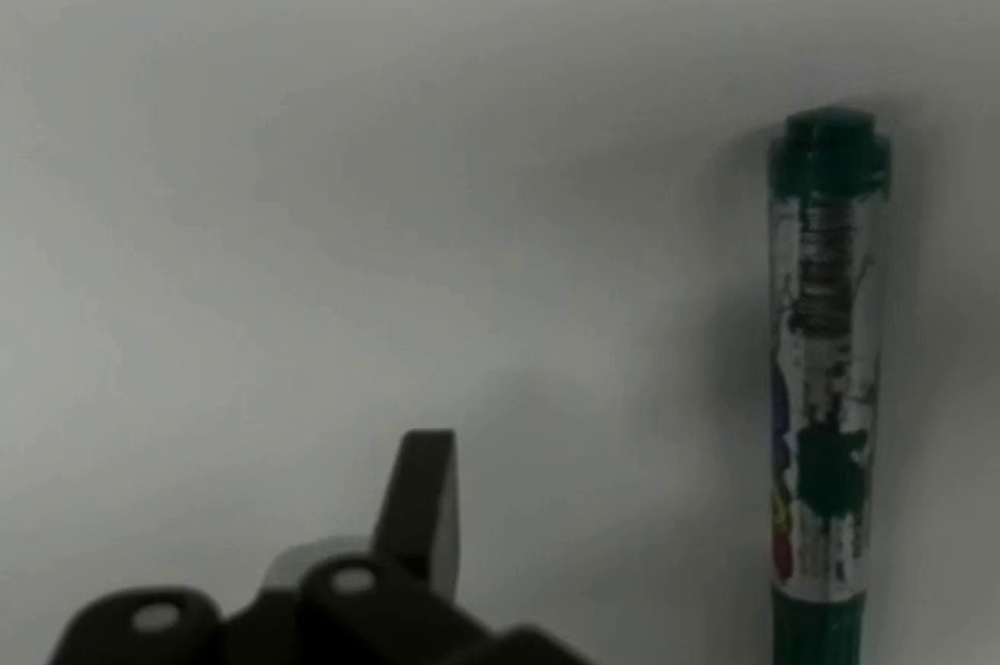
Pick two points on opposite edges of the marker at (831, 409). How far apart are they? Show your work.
True size ≈ 1.7 cm
Endpoints: (771, 409), (874, 409)
Apparent size = 874 - 771 = 103 px
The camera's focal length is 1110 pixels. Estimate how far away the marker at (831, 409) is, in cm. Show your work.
Depth = focal length × true size / apparent size = 1110 × 1.7 / 103 = 18.3 cm
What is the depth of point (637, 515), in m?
0.22
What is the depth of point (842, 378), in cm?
18.6
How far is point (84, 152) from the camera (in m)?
0.20
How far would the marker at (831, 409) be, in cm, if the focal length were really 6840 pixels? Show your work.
Depth = focal length × true size / apparent size = 6840 × 1.7 / 103 = 112.9 cm
